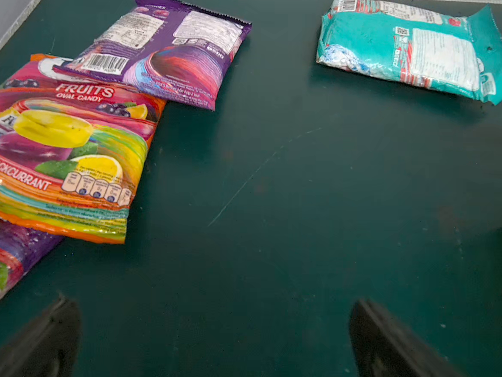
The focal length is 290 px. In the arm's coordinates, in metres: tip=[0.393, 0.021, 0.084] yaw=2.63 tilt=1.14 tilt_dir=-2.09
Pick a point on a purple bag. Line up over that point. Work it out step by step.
Purple bag: at (165, 55)
Spot straight below the gripper: (215, 347)
Gap right in the picture: about -0.043 m
Gap up in the picture: about 0.199 m
Picture right, in the arm's axes = (cos(yaw), sin(yaw)) = (cos(2.63), sin(2.63)) = (-0.872, 0.490)
Picture up, in the arm's axes = (-sin(yaw), cos(yaw)) = (-0.490, -0.872)
Move = gap right * picture right + gap up * picture up = -0.043 * (-0.872, 0.490) + 0.199 * (-0.490, -0.872) = (-0.060, -0.195) m
Goal = tip + move = (0.393, 0.021) + (-0.060, -0.195) = (0.333, -0.174) m
Distance to move = sqrt((-0.060)^2 + (-0.195)^2) = 0.204 m
Lined up to begin with (within 0.02 m)? 0.204 >= 0.02, so no
